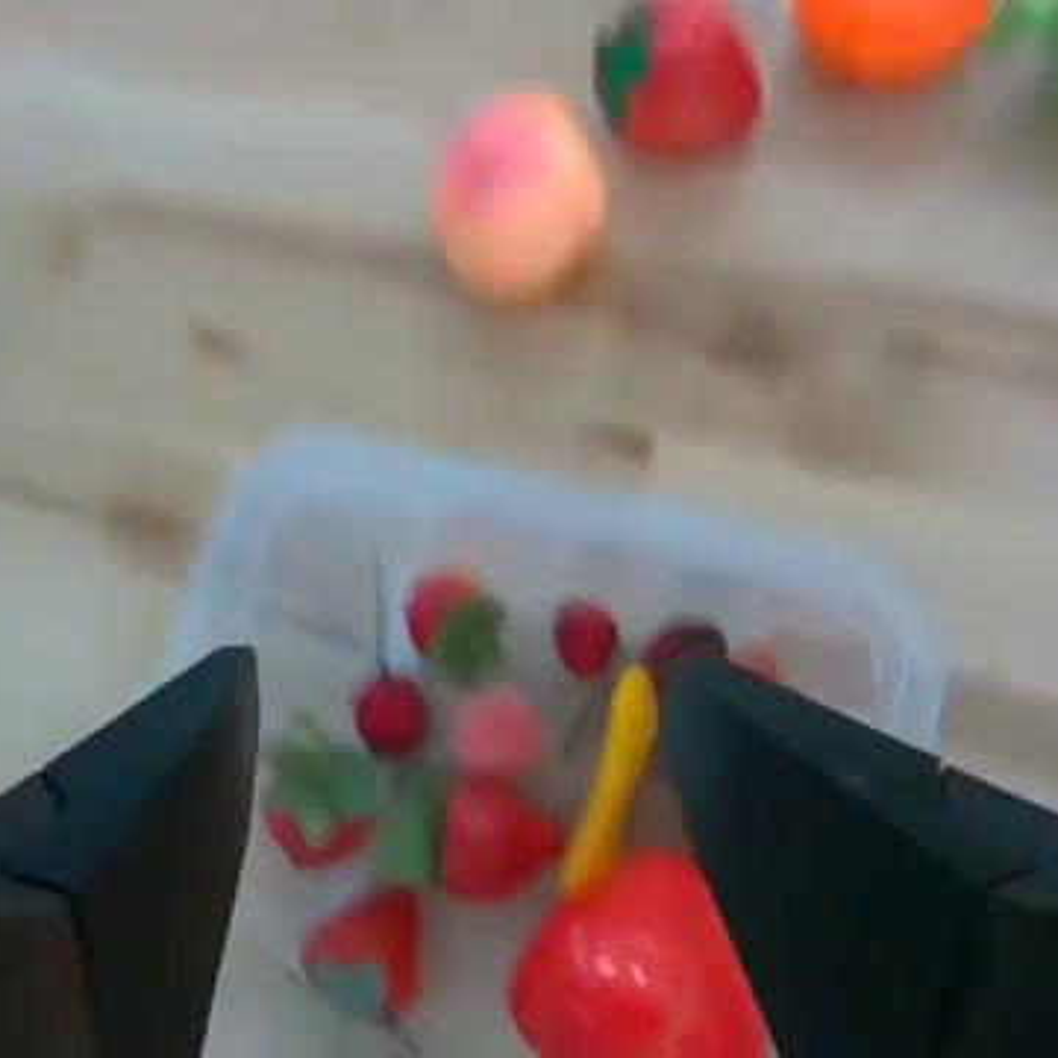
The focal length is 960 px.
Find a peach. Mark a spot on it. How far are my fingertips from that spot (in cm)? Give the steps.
Where the fingertips would meet: at (488, 690), depth ~ 10.9 cm
Peach: at (518, 189), depth ~ 26.7 cm
Ahead = object depth - fingertip depth = 26.7 - 10.9 = 15.8 cm
Right of the fingertips ~ 2.4 cm
Down from the fingertips ~ -11.2 cm
Total distance = sqrt(ahead**2 + right**2 + down**2) = sqrt(15.8**2 + 2.4**2 + (-11.2)**2) = 19.5 cm
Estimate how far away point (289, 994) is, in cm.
28.5
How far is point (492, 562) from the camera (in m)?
0.291
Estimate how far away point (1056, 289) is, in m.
0.258
